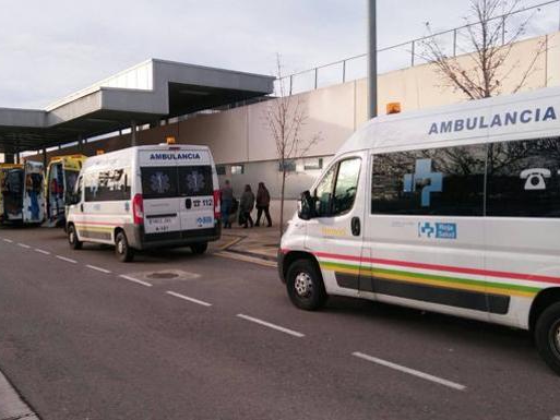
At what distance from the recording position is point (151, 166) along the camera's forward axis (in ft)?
39.9

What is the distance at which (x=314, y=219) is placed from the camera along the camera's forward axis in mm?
7415

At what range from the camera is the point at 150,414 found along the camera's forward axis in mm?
4272

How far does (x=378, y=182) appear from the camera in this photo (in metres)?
6.65

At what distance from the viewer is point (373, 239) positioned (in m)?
6.67

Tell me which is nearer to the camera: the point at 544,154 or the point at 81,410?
the point at 81,410

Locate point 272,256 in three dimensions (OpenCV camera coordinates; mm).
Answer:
(-179, 1087, 12995)

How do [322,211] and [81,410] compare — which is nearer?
[81,410]

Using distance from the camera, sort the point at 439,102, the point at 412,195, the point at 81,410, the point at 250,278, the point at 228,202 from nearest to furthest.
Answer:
the point at 81,410 → the point at 412,195 → the point at 250,278 → the point at 439,102 → the point at 228,202

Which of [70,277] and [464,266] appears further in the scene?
[70,277]

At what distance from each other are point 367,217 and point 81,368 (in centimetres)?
357

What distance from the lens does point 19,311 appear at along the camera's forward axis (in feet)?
25.5

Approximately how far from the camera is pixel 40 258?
1372cm

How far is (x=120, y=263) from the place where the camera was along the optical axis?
12.5 meters

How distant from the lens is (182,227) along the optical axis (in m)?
12.6

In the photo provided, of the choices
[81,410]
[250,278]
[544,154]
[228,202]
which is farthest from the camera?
[228,202]

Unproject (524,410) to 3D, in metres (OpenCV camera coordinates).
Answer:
(1.85, 1.52, 4.32)

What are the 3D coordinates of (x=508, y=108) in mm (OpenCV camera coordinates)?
(2172, -968, 5439)

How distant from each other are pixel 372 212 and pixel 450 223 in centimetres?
106

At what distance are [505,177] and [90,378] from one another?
14.2 ft

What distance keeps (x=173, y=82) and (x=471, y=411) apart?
2278 cm

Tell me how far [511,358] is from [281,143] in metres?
16.1

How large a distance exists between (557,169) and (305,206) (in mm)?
3267
